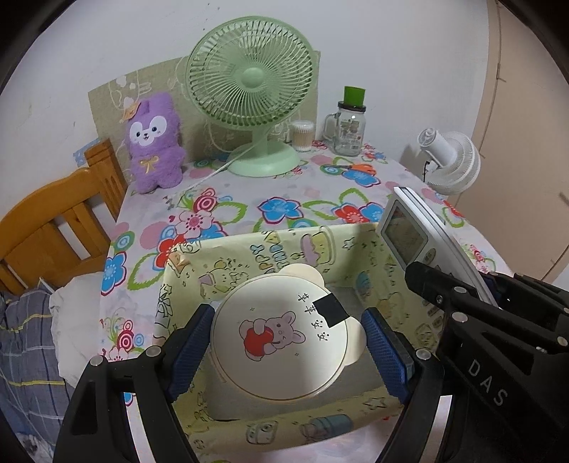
**Give the range difference of the yellow cartoon-print fabric bin at pixel (x=245, y=256) relative to the remote at pixel (x=408, y=234).**
2.3 inches farther.

**please estimate depth for the cotton swab jar at pixel (x=302, y=134)**
Close to 19.7 inches.

**Need depth of the surface at (x=246, y=125) from the camera.**
13.2 inches, roughly.

**So how far away from us is the surface at (x=135, y=290) in this picture?**
It's 9.7 inches away.

**Which one is deeper in the image, the surface at (x=325, y=76) or the purple plush toy at pixel (x=154, y=142)?**
Probably the surface at (x=325, y=76).

